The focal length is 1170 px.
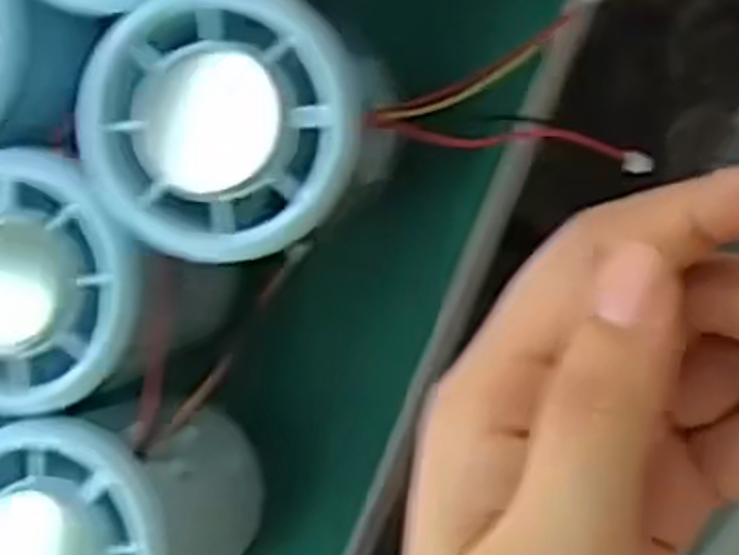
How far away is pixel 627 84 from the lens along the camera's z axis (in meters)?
0.445

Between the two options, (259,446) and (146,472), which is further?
(259,446)

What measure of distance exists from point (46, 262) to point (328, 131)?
0.072 meters

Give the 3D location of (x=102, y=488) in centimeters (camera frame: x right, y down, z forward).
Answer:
(-5.7, 4.6, 27.2)

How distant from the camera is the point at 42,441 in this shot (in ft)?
0.913

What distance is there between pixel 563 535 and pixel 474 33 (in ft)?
0.452

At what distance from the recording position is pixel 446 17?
0.942 ft

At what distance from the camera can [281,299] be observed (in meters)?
0.311

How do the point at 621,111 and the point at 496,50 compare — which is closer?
the point at 496,50

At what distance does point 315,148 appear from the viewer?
0.244 meters

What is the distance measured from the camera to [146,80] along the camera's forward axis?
0.248m

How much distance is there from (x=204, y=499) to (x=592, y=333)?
13.1 centimetres

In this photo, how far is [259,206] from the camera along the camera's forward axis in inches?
9.87

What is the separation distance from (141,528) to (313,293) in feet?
0.240

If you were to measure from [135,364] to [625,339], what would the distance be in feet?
0.405

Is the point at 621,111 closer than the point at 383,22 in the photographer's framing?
No

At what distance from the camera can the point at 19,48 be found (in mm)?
268

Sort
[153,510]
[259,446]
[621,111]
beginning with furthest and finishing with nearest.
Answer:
[621,111]
[259,446]
[153,510]

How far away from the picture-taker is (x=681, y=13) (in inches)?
17.27

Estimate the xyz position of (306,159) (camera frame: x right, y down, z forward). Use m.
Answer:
(-0.012, -0.025, 0.245)

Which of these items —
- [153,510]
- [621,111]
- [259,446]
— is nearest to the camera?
[153,510]

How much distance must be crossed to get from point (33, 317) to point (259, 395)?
0.219 ft

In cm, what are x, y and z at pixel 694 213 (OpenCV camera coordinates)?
(5.9, -1.1, 20.6)
